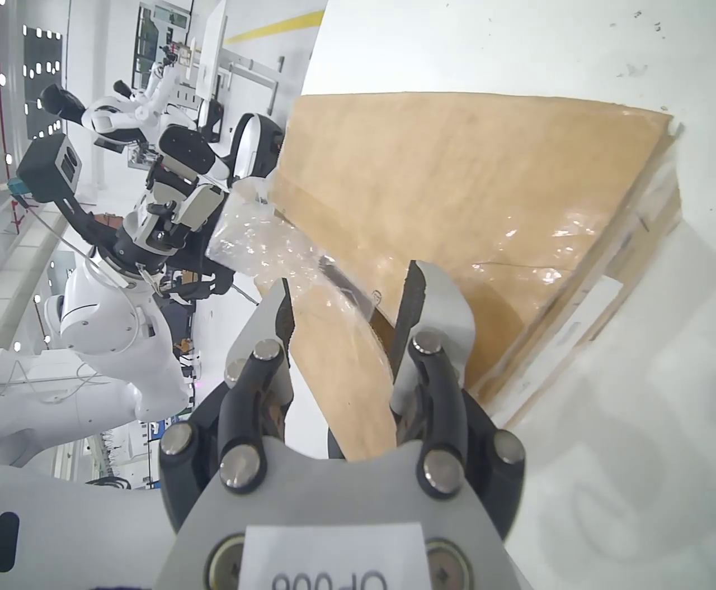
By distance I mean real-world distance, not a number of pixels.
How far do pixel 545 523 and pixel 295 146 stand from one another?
1.381ft

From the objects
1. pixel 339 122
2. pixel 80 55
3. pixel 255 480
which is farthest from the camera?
pixel 80 55

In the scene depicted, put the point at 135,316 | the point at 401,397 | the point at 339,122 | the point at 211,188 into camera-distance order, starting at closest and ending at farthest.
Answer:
the point at 401,397 → the point at 339,122 → the point at 211,188 → the point at 135,316

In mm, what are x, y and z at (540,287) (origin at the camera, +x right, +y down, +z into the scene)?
(71, 0, 94)

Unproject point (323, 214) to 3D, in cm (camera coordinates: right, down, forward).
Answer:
(-1.8, -5.8, 21.4)

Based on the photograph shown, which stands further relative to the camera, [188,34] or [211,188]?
[188,34]

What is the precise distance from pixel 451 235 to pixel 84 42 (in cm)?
738.5

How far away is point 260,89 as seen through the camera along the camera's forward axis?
2457mm

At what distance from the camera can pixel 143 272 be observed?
0.289 metres

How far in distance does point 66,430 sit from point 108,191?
265.25 inches

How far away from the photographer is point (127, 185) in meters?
5.217

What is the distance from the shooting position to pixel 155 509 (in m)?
0.392

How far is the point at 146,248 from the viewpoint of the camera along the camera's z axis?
271 millimetres

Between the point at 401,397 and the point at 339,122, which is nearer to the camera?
the point at 401,397

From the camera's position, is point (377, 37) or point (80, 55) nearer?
point (377, 37)

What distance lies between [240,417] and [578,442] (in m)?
0.274

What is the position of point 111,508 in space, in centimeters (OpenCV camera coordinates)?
(-33.9, 32.1, 36.0)

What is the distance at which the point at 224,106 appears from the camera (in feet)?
12.197

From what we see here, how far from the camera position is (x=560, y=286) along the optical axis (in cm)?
8.9

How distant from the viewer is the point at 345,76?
476mm

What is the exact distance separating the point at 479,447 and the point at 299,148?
26.5 cm

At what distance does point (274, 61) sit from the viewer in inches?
89.22

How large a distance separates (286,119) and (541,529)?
2483 mm
